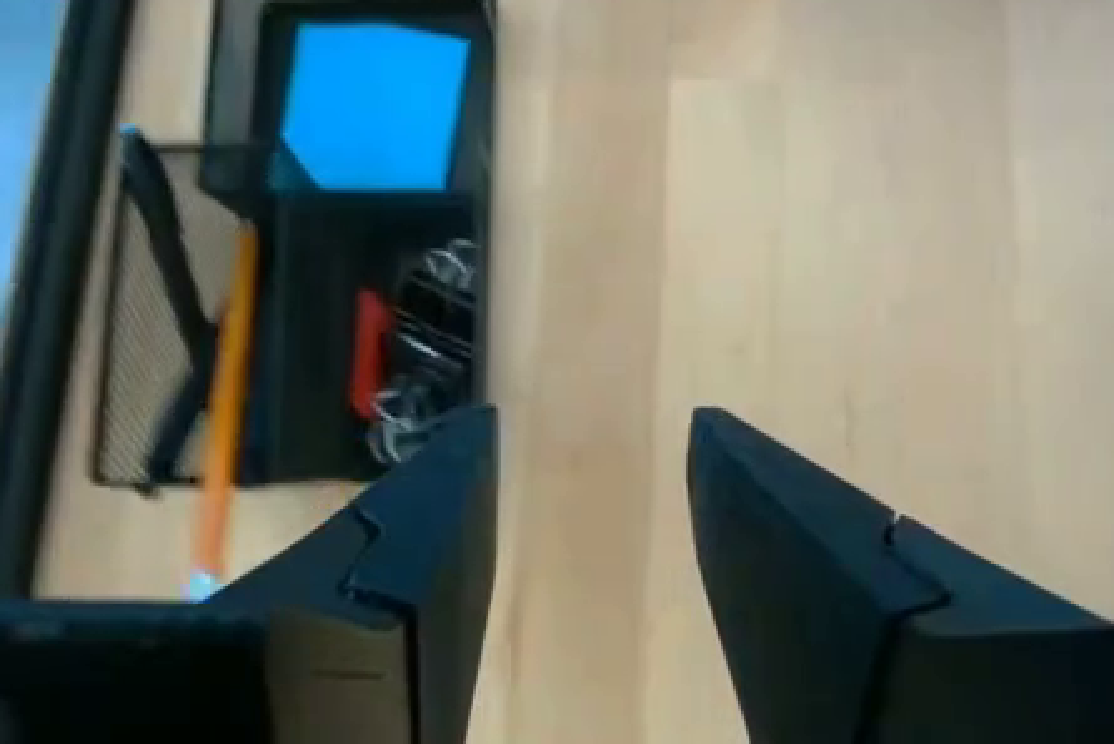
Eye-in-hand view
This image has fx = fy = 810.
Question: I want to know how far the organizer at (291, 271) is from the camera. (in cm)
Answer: About 27.6 cm.

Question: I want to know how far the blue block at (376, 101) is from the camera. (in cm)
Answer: About 33.4 cm.

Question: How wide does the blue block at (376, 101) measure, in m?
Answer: 0.071 m

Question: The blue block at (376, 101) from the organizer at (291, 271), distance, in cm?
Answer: roughly 9.5 cm

